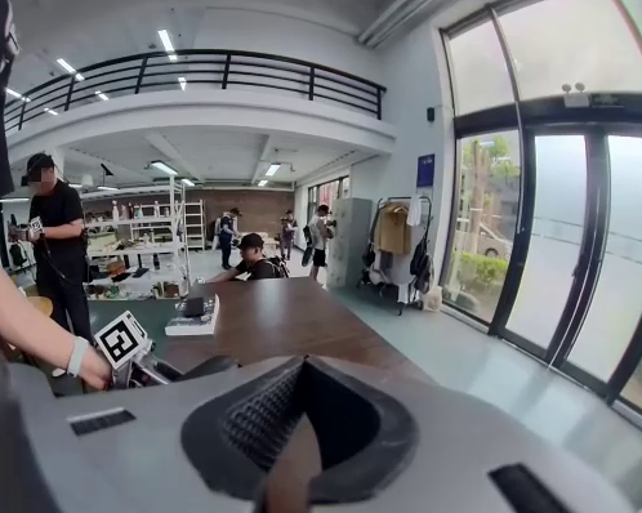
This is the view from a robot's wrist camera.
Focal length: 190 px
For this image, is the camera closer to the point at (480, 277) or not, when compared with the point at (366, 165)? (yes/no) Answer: Yes.
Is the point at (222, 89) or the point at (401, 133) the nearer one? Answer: The point at (222, 89).
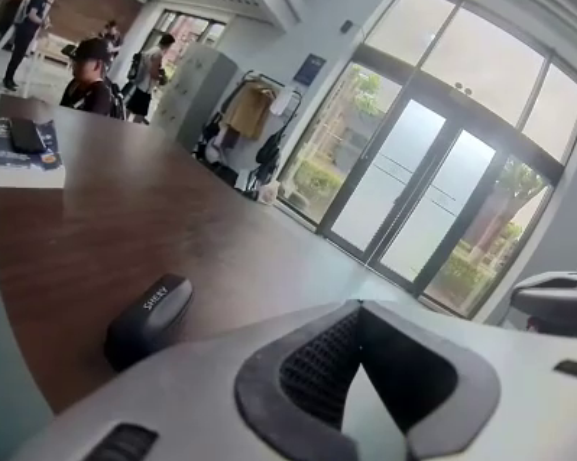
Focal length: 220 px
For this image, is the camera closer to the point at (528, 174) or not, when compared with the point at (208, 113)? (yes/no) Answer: Yes.
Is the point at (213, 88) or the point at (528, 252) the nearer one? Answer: The point at (528, 252).
